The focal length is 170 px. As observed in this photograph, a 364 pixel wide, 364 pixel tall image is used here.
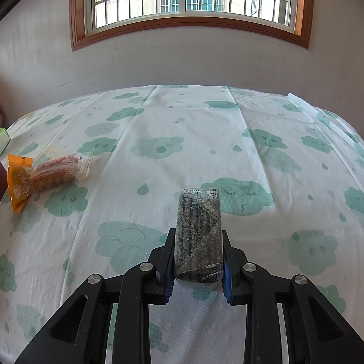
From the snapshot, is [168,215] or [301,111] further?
[301,111]

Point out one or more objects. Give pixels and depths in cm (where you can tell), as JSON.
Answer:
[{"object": "sesame bar", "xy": [198, 232], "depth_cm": 9.1}, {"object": "window", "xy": [192, 17]}]

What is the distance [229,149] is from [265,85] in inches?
38.58

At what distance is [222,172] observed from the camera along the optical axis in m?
0.175

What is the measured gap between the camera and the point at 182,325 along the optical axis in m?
0.083

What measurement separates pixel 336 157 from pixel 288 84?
951 mm

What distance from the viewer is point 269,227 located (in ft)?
0.423

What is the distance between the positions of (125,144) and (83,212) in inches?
4.19

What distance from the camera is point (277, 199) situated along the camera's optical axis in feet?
0.487

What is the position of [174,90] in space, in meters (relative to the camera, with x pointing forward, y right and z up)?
(0.365, -0.021, 0.215)

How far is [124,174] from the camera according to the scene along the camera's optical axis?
0.587ft

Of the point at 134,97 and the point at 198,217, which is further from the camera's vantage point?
the point at 134,97

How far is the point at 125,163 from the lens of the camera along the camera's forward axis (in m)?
0.190

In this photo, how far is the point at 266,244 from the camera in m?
0.119

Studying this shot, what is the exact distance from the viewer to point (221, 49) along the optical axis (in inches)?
29.89

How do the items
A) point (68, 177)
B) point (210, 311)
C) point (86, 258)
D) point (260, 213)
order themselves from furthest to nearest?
point (68, 177) > point (260, 213) > point (86, 258) > point (210, 311)

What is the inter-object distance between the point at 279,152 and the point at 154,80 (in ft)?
3.293

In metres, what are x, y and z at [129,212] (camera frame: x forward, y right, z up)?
(0.146, -0.047, -0.027)
